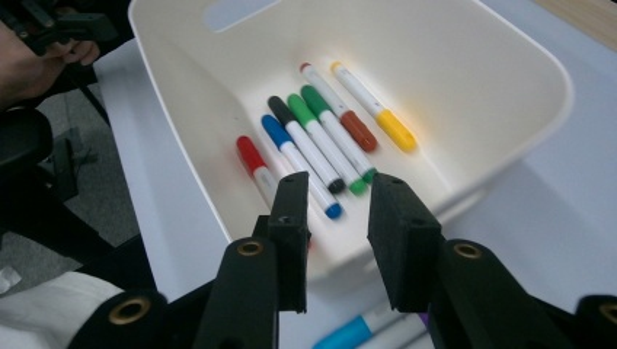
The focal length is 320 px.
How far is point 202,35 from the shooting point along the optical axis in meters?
0.287

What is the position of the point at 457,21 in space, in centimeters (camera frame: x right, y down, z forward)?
(9.2, -9.4, 19.3)

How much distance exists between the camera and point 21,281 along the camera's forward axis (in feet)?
3.585

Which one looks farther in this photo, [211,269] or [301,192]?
[211,269]

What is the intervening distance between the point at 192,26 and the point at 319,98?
0.437 ft

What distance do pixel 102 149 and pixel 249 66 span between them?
1262 millimetres

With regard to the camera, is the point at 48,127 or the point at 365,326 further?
the point at 48,127

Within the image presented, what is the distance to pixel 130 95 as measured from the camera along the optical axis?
0.405 metres

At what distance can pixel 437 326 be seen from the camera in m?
0.067

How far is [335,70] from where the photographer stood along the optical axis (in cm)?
34.5

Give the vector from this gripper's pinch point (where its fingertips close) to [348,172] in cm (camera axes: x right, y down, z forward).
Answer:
(2.7, -0.8, 17.0)

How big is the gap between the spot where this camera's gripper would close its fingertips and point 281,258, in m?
0.043

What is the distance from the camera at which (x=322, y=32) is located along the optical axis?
1.111 feet

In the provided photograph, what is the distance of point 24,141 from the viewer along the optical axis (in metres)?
0.355

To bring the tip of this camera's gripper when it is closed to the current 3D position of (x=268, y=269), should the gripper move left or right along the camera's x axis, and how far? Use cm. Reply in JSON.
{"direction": "left", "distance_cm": 1.7}

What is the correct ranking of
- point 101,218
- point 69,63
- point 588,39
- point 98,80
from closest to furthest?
point 588,39, point 69,63, point 98,80, point 101,218

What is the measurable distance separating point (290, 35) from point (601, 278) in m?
0.341

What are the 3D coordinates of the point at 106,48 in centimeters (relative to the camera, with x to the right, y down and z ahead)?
(-27.7, -17.3, 43.2)

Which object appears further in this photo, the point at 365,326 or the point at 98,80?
the point at 98,80

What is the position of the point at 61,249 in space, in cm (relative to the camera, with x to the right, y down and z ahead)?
(-40.5, 12.3, 51.6)

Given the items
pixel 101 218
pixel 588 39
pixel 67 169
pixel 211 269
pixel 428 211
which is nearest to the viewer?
pixel 428 211

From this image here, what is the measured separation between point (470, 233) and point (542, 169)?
0.090 meters

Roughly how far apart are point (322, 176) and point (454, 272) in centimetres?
22.7

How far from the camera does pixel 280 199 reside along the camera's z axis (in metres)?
0.086

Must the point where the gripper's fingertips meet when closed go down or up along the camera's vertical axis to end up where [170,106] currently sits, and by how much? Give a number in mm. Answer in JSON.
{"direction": "up", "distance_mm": 47}

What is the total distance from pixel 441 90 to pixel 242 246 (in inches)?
8.95

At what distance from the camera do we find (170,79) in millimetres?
236
